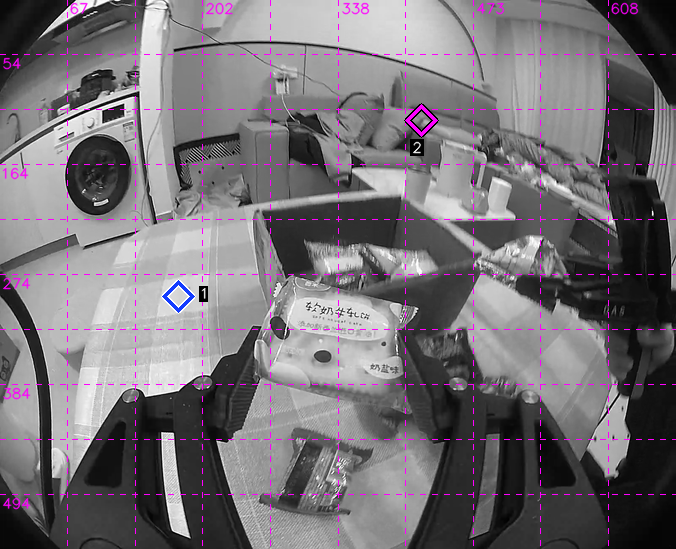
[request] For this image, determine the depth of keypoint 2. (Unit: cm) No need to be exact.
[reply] 236 cm.
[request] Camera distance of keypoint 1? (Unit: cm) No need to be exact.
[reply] 40 cm.
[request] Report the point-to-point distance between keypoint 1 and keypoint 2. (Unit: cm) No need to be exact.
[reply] 282 cm.
